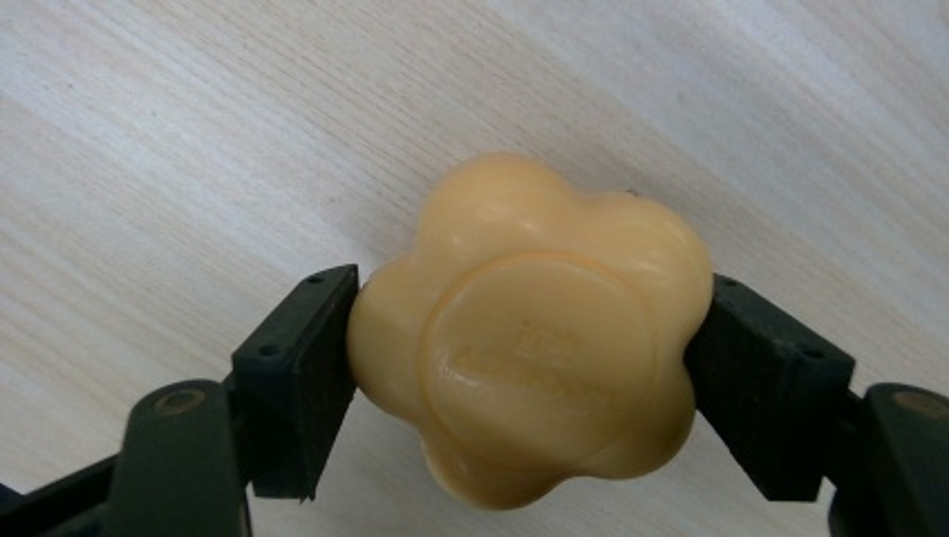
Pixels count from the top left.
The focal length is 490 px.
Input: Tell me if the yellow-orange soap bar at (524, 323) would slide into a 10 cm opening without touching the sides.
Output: yes
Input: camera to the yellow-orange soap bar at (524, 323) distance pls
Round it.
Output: The range from the camera to the yellow-orange soap bar at (524, 323) is 7 cm.
